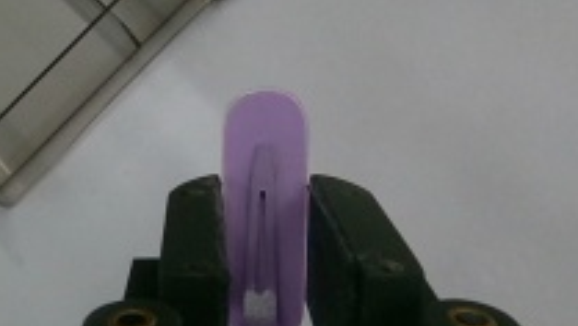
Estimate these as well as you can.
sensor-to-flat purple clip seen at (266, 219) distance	9.2 centimetres.
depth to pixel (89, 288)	17.0 centimetres.
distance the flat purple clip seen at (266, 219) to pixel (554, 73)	12.2 centimetres.
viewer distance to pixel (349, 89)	18.1 centimetres.
